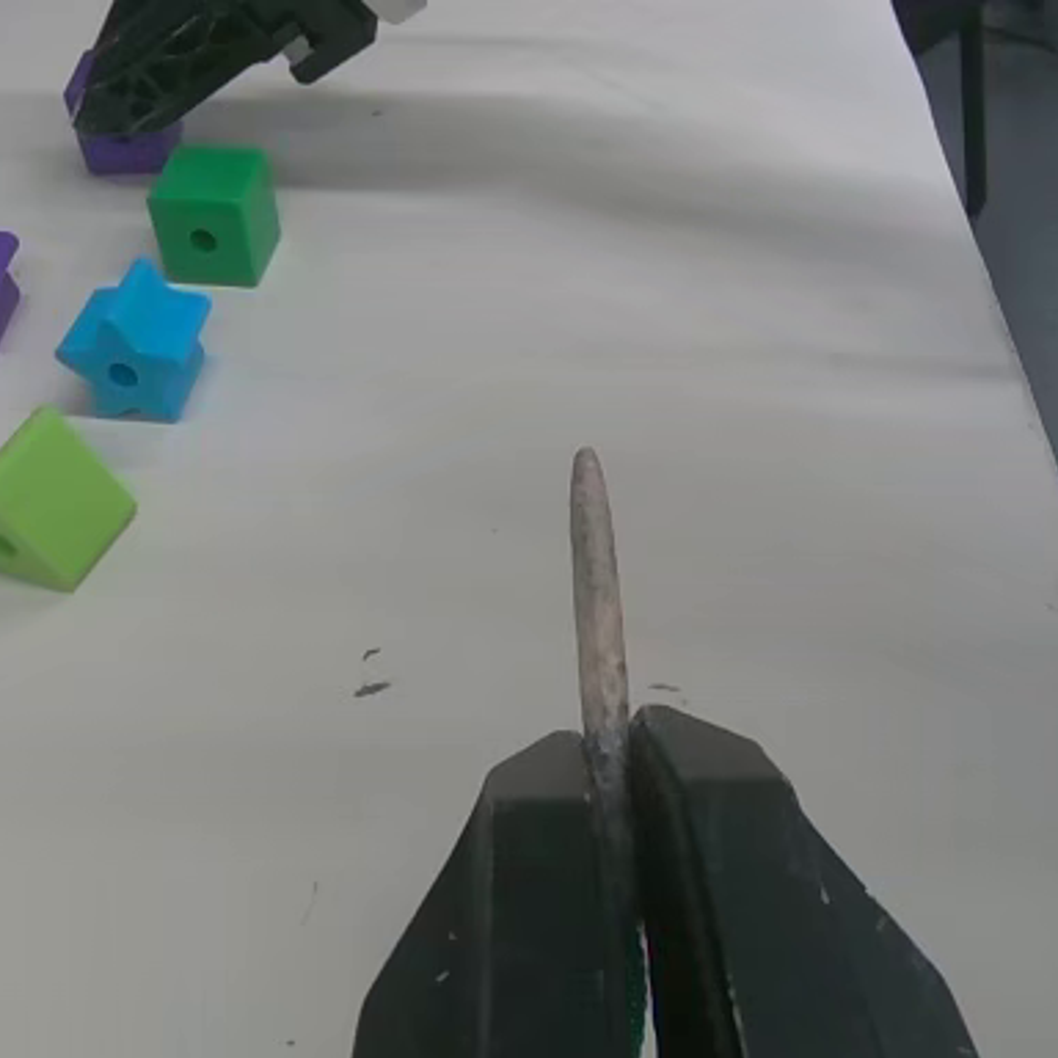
> If you traced a finger across the picture starting from its right side, would it hit the light green wedge-shaped block at (x=48, y=508) after the dark green cube at (x=213, y=205)?
yes
> If a curtain were drawn across the photo starting from the left edge, would the dark green cube at (x=213, y=205) be hidden before the centre is?
yes
> Looking at a transparency of this image from its reverse side, is the blue block at (x=133, y=343) to the left or right?
right
> Using clock directions with 12 straight ahead, is the blue block at (x=133, y=343) nearer 3 o'clock or 9 o'clock for someone in front of the camera facing it?
3 o'clock
